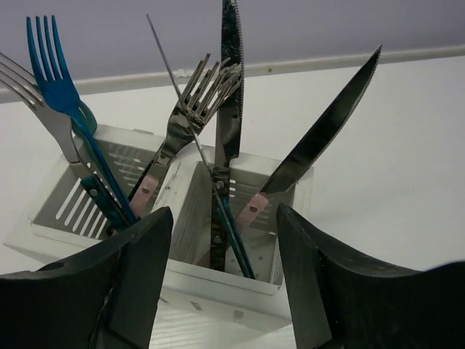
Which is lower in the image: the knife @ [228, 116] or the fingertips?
In the image, the fingertips appear lower than the knife @ [228, 116].

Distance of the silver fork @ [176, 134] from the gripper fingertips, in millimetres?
It's 80 millimetres.

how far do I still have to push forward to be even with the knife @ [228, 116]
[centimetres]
7.1 centimetres along the approach axis.

